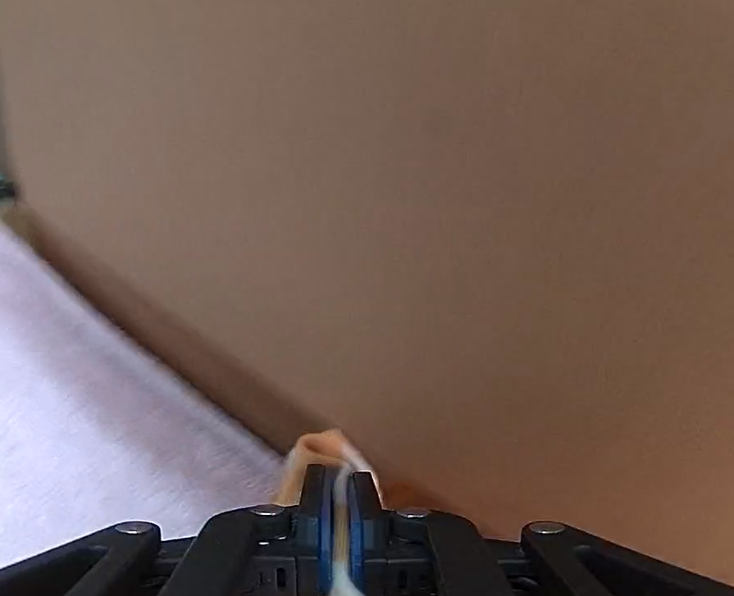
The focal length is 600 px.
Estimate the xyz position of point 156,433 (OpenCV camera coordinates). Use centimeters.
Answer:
(-6.6, 4.2, 17.9)

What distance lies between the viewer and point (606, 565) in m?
0.074

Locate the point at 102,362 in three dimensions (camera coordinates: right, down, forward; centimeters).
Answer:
(-9.0, 2.2, 19.4)

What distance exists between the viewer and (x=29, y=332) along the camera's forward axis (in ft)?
0.643

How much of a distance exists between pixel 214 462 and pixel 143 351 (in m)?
0.051

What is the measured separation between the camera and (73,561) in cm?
6.9

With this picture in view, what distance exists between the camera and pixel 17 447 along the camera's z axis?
0.524ft

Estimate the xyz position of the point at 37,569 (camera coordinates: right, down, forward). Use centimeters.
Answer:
(-4.2, 3.5, 6.4)

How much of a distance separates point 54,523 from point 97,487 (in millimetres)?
18

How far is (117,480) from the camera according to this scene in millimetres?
162

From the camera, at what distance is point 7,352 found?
7.33 inches

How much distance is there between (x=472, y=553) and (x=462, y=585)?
1.0cm

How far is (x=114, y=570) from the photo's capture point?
0.067m

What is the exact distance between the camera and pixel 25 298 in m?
0.207

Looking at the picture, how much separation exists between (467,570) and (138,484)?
0.400ft

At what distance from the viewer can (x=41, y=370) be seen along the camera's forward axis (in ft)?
0.605

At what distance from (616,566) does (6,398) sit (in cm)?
18.2
